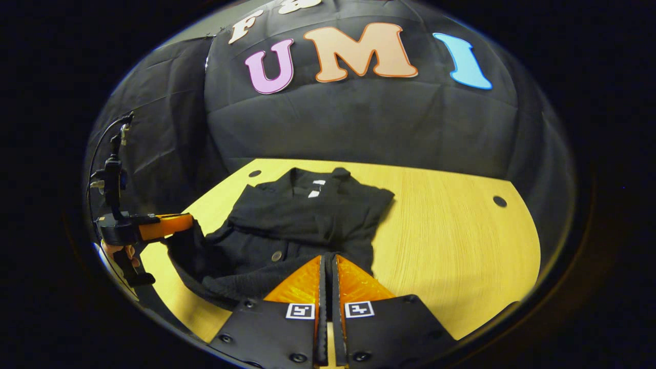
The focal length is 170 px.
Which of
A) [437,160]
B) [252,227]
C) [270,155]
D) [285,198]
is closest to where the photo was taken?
[252,227]

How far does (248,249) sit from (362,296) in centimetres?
26.7

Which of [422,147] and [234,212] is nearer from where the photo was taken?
[234,212]

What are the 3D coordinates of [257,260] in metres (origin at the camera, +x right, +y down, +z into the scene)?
(-0.117, 0.119, 0.264)

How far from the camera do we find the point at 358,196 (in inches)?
12.93

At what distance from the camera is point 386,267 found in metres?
0.231

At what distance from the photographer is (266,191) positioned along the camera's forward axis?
0.430m

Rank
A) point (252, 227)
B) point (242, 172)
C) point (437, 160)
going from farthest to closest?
1. point (242, 172)
2. point (437, 160)
3. point (252, 227)

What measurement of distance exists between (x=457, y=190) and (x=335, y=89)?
51.6cm

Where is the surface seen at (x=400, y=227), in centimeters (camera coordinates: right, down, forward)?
(14.6, 5.7, 29.5)

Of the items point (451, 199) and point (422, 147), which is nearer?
point (451, 199)

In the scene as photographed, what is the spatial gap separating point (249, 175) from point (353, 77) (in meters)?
0.539

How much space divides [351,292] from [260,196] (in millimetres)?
368

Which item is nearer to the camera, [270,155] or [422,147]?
[422,147]

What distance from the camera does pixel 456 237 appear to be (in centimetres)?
24.3

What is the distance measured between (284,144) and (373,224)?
568mm

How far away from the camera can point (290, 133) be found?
2.073 ft

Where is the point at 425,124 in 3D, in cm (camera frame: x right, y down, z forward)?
(31.8, -27.0, 41.2)

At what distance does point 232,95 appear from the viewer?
1.889ft

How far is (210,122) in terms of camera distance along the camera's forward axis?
2.402 feet

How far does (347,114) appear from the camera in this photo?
49.9 centimetres

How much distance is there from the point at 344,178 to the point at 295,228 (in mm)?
182

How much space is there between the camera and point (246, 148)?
76.8 cm
